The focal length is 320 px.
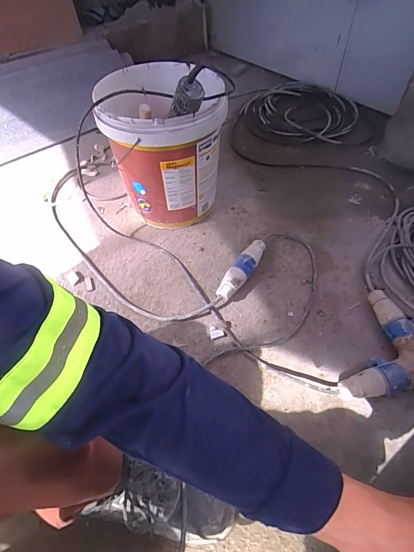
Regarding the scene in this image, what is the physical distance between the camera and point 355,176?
1.024 meters

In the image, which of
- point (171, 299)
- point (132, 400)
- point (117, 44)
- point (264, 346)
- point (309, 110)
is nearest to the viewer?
point (132, 400)

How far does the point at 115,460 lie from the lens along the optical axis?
38.1 cm

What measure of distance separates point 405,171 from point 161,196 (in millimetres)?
822

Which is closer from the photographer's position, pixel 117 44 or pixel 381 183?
pixel 381 183

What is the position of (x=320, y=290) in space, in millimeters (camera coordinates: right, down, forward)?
(271, 36, 762)

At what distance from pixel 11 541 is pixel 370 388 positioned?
0.642m

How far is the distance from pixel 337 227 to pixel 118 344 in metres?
0.781

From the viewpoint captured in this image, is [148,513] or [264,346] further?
[264,346]

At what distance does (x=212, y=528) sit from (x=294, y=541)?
14.0 cm

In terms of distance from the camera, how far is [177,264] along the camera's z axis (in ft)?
2.692

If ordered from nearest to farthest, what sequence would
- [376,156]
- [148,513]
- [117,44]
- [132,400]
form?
[132,400] → [148,513] → [376,156] → [117,44]

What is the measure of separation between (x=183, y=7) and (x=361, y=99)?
100.1cm

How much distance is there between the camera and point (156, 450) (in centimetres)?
26.2

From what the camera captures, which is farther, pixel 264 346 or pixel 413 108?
pixel 413 108

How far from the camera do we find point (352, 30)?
128.2 cm

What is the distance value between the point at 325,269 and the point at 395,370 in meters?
0.288

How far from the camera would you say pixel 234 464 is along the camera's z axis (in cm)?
25.7

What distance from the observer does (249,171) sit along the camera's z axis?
1.060m

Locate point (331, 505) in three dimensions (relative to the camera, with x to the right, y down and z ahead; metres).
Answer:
(0.099, 0.183, 0.255)

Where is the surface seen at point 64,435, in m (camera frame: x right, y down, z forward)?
(-0.104, 0.117, 0.234)

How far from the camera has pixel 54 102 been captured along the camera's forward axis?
1.183 meters

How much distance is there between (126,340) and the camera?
0.856 feet
